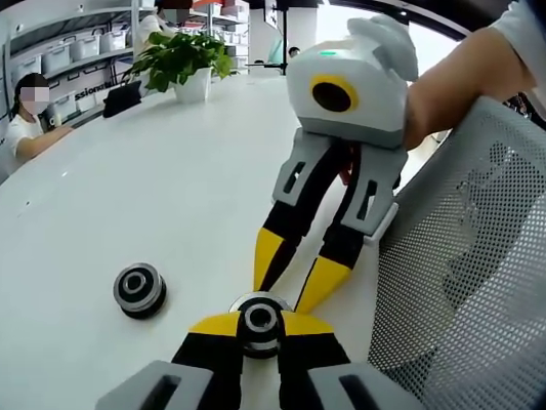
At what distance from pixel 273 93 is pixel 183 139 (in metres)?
0.542

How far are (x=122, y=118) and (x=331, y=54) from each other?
0.856 metres

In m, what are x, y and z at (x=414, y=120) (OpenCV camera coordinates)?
(0.125, -0.077, 0.153)

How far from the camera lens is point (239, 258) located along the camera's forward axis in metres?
0.176

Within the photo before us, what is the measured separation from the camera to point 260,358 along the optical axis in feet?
0.363

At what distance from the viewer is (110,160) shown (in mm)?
345

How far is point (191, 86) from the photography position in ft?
2.112

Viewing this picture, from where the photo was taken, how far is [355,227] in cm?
12.3

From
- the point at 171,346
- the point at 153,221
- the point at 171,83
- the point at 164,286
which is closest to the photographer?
the point at 171,346

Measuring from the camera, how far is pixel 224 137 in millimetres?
389

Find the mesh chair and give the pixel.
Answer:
(476, 272)

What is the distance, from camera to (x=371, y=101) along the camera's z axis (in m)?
0.100

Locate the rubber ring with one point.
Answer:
(260,304)

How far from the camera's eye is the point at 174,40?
1.744 feet

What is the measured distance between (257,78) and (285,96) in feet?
2.625

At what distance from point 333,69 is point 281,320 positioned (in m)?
0.133

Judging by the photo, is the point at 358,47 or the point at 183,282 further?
the point at 183,282

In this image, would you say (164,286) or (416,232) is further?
(416,232)

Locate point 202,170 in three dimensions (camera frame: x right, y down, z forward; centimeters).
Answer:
(-9.9, -4.9, 29.1)
